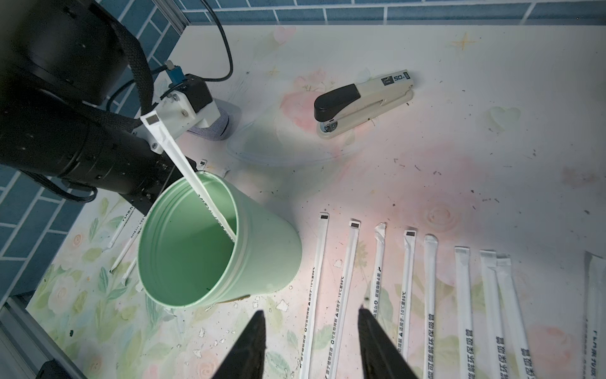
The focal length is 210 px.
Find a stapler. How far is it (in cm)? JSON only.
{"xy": [354, 103], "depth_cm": 30.8}
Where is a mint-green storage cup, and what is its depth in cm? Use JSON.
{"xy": [266, 251], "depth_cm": 21.0}
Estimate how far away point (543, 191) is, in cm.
25.2
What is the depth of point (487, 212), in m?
0.262
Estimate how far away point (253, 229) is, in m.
0.189
